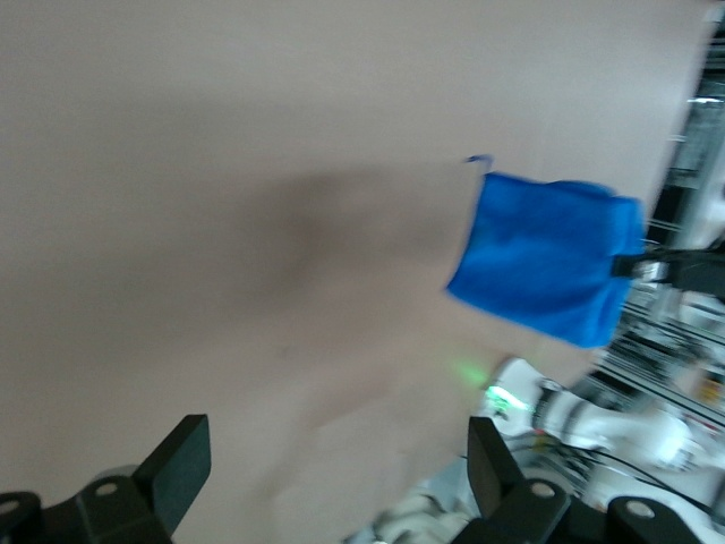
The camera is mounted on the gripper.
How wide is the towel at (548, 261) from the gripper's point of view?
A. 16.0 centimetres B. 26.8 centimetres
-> A
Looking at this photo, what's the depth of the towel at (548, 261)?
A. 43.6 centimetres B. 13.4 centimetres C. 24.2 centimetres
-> A
